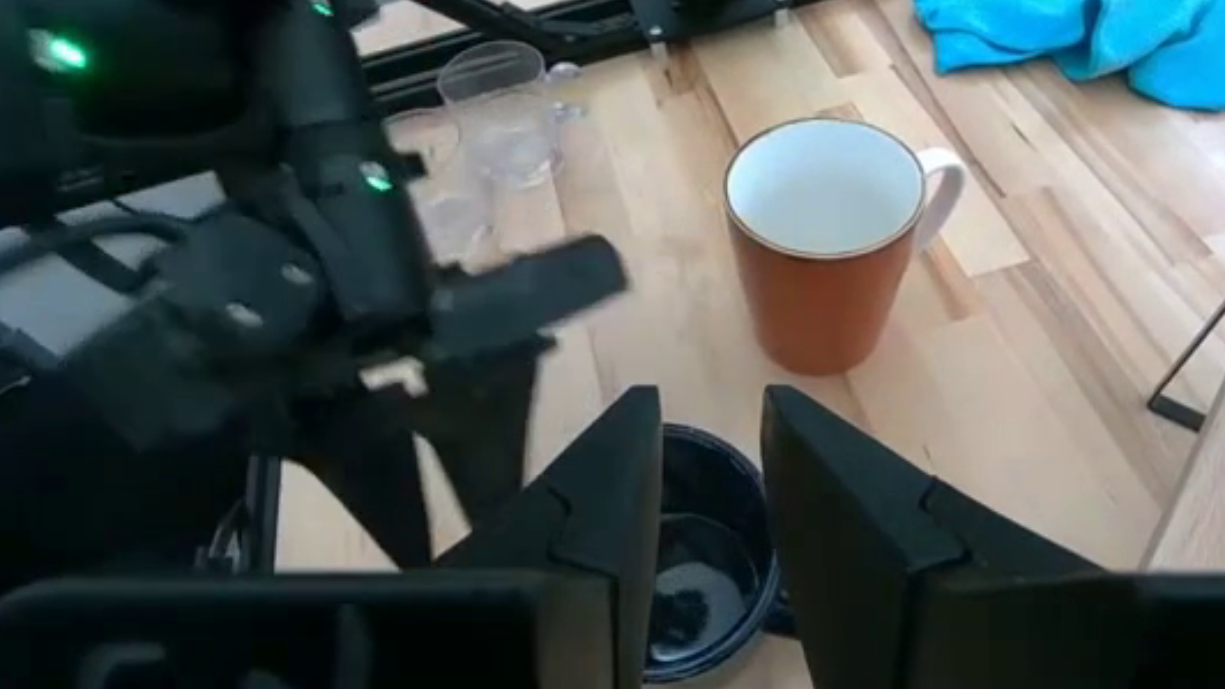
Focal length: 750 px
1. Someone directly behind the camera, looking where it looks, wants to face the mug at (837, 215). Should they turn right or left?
right
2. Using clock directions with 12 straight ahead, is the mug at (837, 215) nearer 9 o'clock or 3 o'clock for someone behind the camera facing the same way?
3 o'clock
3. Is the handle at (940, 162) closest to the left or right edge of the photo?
right
